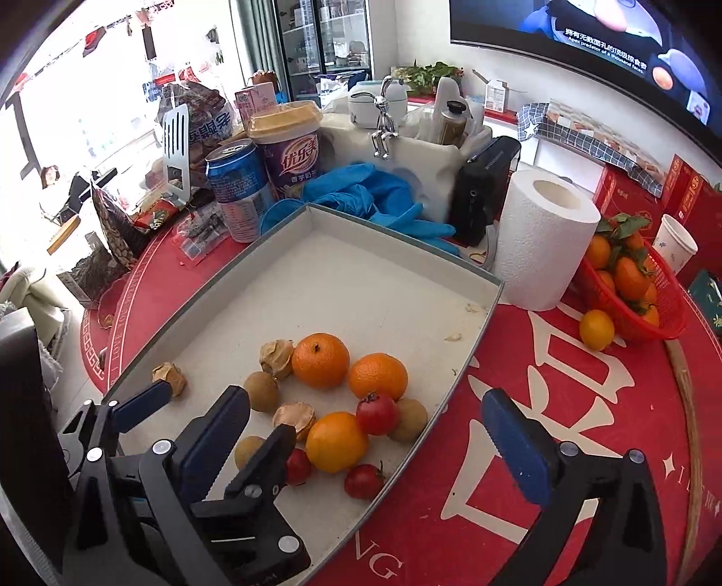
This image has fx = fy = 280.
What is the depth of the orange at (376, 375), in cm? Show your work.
Physical span ~ 3.5 cm
Opposite edges: (349, 374), (407, 378)
Apparent span = sqrt((407 - 349)**2 + (378 - 374)**2) = 58 px
Depth = focal length * physical span / apparent span = 280 * 3.5 / 58 = 16.9 cm
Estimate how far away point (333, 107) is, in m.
0.297
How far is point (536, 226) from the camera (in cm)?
16.1
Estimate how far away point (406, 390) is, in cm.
18.3
